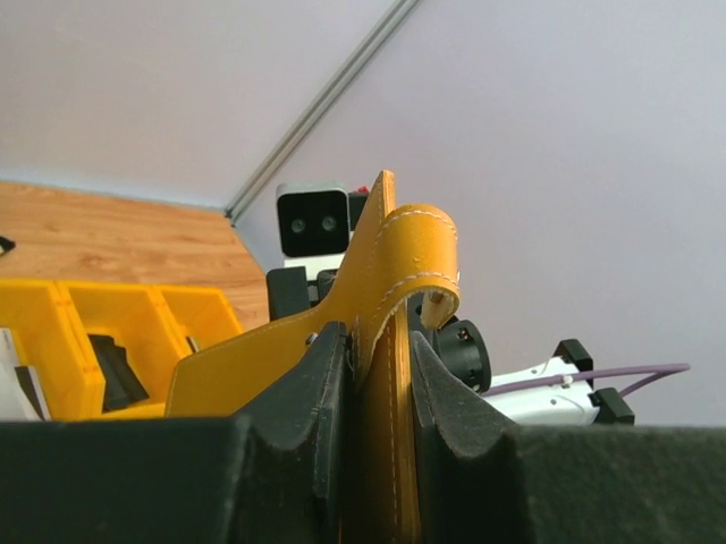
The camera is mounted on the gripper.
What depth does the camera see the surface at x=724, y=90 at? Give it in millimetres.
I'd say 723 millimetres.
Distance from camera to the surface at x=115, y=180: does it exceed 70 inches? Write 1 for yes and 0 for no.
0
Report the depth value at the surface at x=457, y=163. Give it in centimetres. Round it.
That's 92 centimetres.
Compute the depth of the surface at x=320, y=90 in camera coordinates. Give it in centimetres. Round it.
Approximately 103 centimetres.
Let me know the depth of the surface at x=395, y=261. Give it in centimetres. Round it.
Looks like 13 centimetres.
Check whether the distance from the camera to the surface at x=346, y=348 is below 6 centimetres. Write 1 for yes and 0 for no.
0
